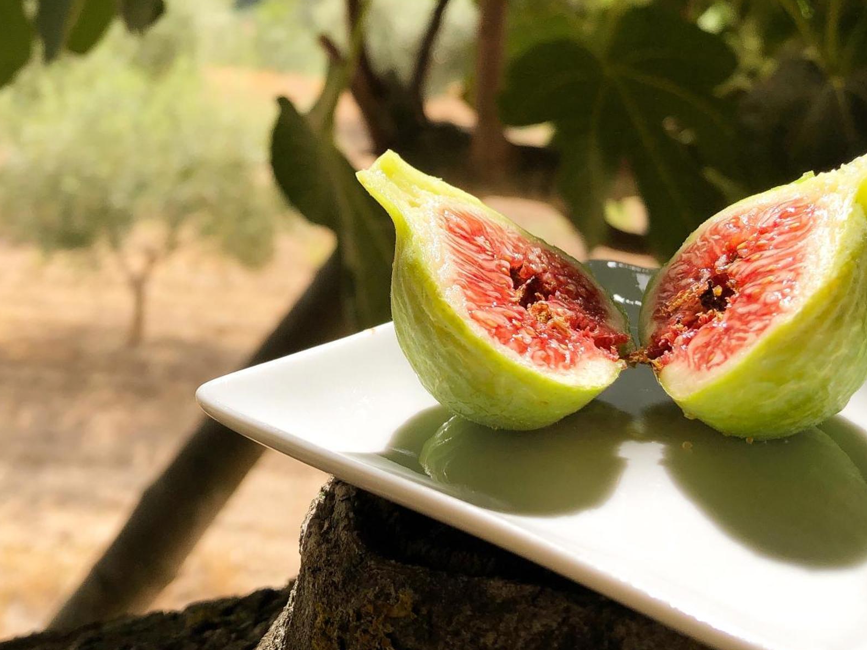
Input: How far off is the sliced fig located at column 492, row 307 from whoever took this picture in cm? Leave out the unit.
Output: 27
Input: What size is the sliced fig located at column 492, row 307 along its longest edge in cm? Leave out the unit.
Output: 6
